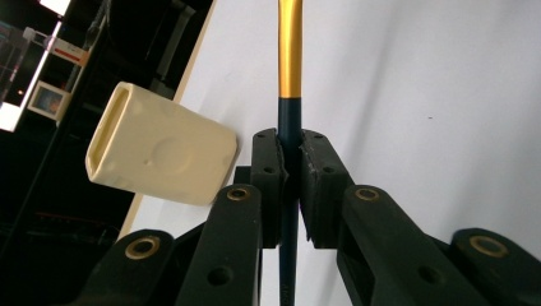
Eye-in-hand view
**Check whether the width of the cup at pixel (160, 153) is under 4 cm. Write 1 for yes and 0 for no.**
0

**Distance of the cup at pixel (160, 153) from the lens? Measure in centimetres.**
Around 22.2 cm

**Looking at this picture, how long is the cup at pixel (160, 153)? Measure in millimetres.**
Around 132 mm

